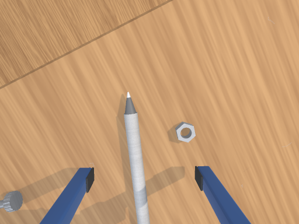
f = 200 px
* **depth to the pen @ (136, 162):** 14.8 cm
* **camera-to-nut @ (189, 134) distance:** 15.2 cm
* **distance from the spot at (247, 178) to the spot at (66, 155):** 14.3 cm
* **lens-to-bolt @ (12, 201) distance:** 15.0 cm
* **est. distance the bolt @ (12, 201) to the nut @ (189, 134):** 14.0 cm
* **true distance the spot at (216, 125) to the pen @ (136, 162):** 6.6 cm
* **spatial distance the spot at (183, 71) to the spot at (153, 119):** 4.1 cm
